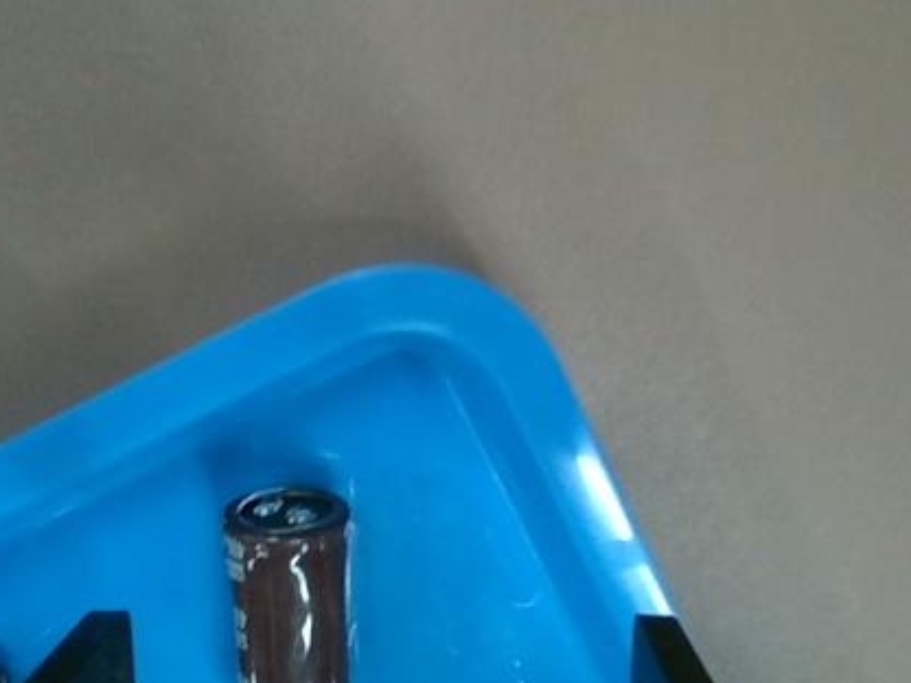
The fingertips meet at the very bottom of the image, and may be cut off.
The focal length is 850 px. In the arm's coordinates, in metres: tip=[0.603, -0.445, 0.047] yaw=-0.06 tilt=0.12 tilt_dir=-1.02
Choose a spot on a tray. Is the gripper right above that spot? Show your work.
Tray: at (401, 390)
Going straight down, the gripper lands at: (381, 550)
Error right in the image ~ 0.007 m
Error up in the image ~ 0.041 m
Image right, in the arm's axes = (cos(yaw), sin(yaw)) = (cos(-0.06), sin(-0.06)) = (0.998, -0.060)
Image up, in the arm's axes = (-sin(yaw), cos(yaw)) = (0.060, 0.998)
Move = error right * image right + error up * image up = 0.007 * (0.998, -0.060) + 0.041 * (0.060, 0.998) = (0.009, 0.040) m
Target = tip + move = (0.603, -0.445) + (0.009, 0.040) = (0.612, -0.405) m
Distance to move = sqrt(0.009**2 + 0.040**2) = 0.041 m
Lined up (within 0.02 m)? 0.041 >= 0.02, so no
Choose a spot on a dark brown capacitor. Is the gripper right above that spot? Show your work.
Dark brown capacitor: at (285, 537)
Going straight down, the gripper lands at: (381, 550)
Error right in the image ~ -0.020 m
Error up in the image ~ 0.017 m
Image right, in the arm's axes = (cos(yaw), sin(yaw)) = (cos(-0.06), sin(-0.06)) = (0.998, -0.060)
Image up, in the arm's axes = (-sin(yaw), cos(yaw)) = (0.060, 0.998)
Move = error right * image right + error up * image up = -0.020 * (0.998, -0.060) + 0.017 * (0.060, 0.998) = (-0.019, 0.018) m
Target = tip + move = (0.603, -0.445) + (-0.019, 0.018) = (0.584, -0.427) m
Distance to move = sqrt((-0.019)**2 + 0.018**2) = 0.026 m
Lined up (within 0.02 m)? 0.026 >= 0.02, so no
